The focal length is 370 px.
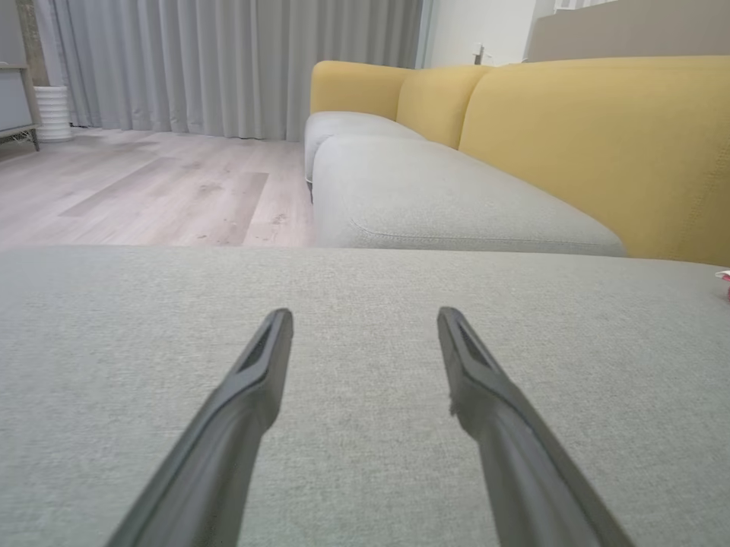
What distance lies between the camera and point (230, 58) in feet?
10.18

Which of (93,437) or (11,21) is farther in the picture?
(11,21)

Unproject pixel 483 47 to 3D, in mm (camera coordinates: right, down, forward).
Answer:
(660, -1267, 2113)

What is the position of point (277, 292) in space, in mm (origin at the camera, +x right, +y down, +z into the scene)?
(-74, 16, 310)

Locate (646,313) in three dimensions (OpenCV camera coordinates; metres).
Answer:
(0.254, 0.036, 0.331)

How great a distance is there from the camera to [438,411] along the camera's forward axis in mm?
209

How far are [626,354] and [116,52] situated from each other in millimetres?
3945

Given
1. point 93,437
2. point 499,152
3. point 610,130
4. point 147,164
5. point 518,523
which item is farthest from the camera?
point 147,164

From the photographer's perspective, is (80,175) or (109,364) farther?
(80,175)

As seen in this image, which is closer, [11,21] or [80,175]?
[80,175]

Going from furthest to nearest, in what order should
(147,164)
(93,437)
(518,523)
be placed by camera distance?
1. (147,164)
2. (93,437)
3. (518,523)

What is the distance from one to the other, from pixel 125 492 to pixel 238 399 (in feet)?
0.45

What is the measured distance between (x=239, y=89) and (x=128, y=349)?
351.2cm

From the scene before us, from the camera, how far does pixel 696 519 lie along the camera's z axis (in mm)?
167

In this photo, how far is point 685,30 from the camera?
0.96m

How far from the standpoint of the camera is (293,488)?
0.16m

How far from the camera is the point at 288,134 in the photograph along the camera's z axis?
3444 mm

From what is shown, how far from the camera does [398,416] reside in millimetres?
203

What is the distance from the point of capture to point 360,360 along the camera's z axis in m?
0.24

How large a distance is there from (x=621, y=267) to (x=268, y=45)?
345.7cm

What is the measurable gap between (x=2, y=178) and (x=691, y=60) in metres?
2.57

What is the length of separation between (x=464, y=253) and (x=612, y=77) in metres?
0.71

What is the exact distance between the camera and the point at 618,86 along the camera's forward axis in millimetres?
813
